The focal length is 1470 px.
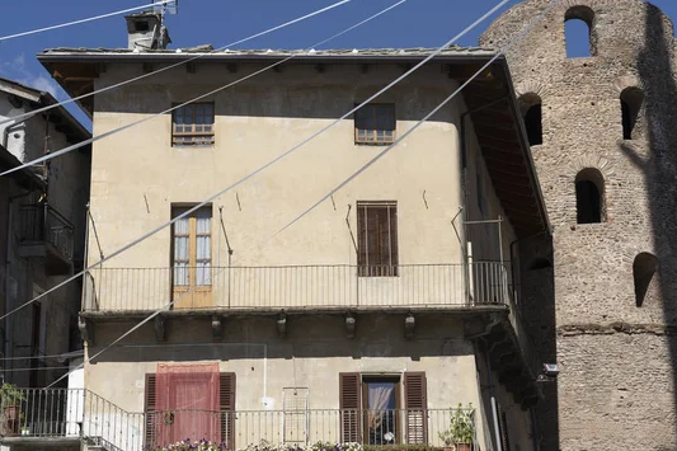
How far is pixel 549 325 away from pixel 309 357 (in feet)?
69.9

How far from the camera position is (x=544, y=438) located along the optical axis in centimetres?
4918

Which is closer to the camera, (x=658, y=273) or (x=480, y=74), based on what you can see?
(x=480, y=74)

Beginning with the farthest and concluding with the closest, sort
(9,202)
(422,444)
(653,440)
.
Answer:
(653,440) → (9,202) → (422,444)

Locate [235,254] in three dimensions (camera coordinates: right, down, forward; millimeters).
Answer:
(-2160, 613, 30843)

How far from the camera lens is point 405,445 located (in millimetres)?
29197

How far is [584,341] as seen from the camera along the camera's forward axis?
49605 millimetres

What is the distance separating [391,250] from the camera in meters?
30.9

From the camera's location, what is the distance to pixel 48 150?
1482 inches

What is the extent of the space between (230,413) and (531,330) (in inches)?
874

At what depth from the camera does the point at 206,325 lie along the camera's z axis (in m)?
30.4

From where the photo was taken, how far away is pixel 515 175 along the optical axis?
127 feet

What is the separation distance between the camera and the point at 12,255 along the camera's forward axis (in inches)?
1375

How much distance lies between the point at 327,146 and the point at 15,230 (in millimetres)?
8580

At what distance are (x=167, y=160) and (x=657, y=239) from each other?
24.2m

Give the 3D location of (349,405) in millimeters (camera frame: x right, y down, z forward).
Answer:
(234, 3685, 30001)

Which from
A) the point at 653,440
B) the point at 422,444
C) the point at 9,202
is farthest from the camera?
the point at 653,440

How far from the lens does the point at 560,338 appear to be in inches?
1961

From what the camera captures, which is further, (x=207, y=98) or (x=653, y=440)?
(x=653, y=440)

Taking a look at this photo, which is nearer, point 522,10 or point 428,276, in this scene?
point 428,276

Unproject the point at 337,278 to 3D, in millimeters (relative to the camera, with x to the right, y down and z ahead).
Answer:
(-27, 1116, 30720)

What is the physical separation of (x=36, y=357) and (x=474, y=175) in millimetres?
10887

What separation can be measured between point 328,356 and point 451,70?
6740 millimetres
